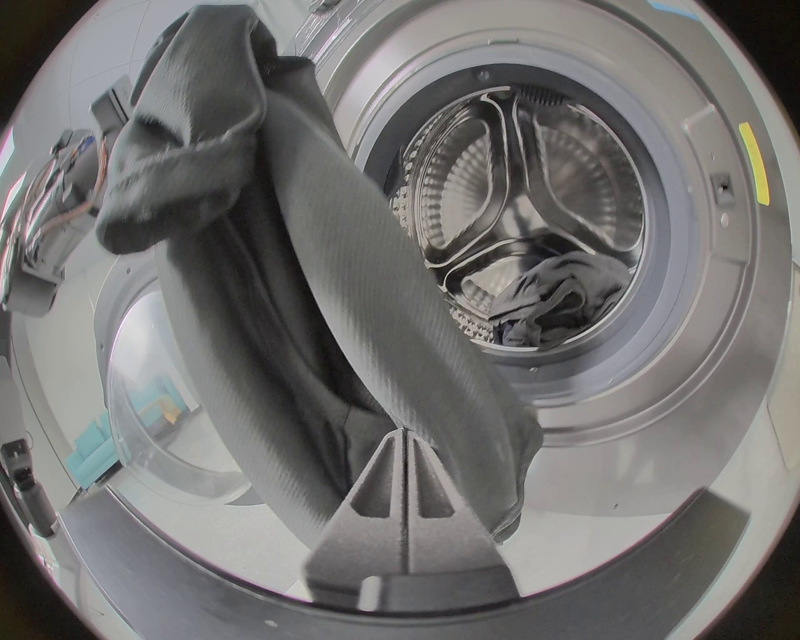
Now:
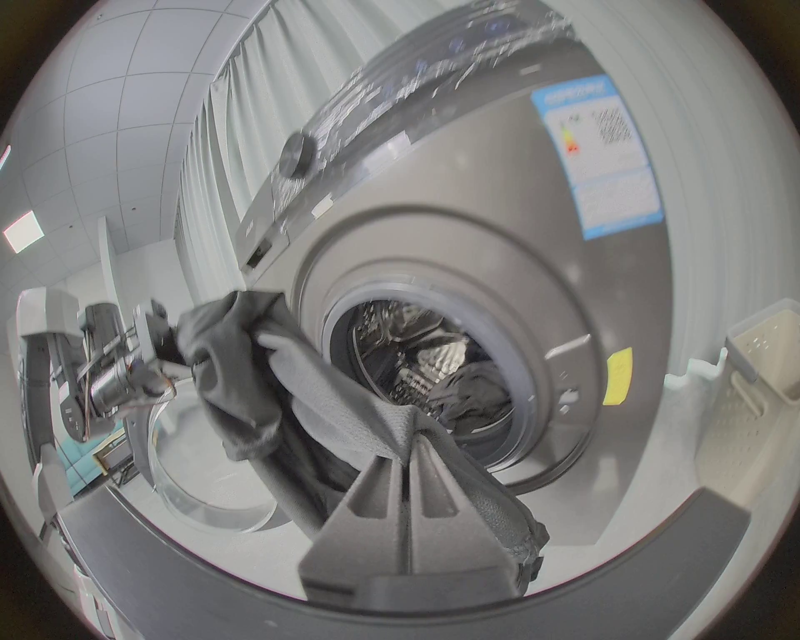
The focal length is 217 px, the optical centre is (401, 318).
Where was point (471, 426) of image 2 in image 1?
[560, 337]
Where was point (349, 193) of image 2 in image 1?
out of view
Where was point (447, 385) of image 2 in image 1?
[514, 293]
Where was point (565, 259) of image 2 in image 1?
out of view
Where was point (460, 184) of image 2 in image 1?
out of view
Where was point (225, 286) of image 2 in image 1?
hidden
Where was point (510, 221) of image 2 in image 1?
out of view
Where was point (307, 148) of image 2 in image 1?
out of view
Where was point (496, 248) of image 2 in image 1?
out of view
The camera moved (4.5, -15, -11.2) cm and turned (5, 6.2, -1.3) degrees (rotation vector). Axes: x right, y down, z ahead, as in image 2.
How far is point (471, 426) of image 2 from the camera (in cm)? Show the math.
In image 1: (560, 337)
Lens distortion: too large to triangulate
Depth by eye ~ 35.0 cm
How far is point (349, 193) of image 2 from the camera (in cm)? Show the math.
In image 1: out of view, so can't triangulate
Depth by eye ~ 20.0 cm
